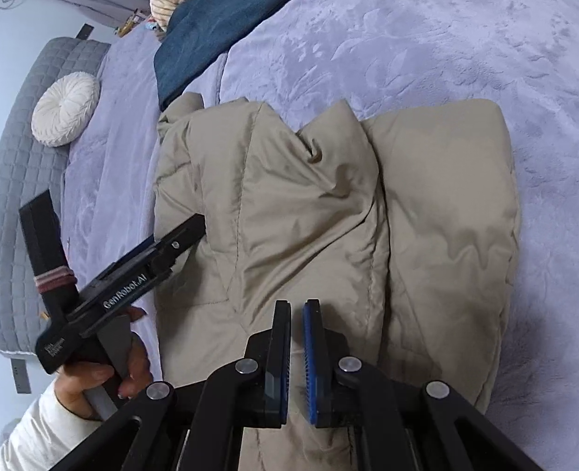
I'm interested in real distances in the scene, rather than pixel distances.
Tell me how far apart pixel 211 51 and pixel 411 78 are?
375mm

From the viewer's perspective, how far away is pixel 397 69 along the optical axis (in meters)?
0.204

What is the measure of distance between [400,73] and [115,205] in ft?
2.034

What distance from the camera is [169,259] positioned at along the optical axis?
0.543 feet

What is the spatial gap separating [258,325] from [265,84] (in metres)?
0.281

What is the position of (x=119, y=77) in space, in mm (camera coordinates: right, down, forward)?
(-684, -630, 863)

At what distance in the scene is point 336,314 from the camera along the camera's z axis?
119 mm

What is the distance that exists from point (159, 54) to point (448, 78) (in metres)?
0.604

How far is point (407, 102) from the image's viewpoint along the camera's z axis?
0.209 meters

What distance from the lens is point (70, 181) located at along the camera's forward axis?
34.25 inches

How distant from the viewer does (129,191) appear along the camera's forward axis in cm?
53.6

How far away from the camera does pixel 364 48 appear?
21.4 centimetres

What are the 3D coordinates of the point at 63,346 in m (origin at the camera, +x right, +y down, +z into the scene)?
(-0.128, 0.062, 0.114)

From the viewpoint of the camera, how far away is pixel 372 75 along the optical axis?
0.218m

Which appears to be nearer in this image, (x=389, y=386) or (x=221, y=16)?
(x=389, y=386)

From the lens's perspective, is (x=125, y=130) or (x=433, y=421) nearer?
(x=433, y=421)

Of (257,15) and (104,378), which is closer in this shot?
(104,378)
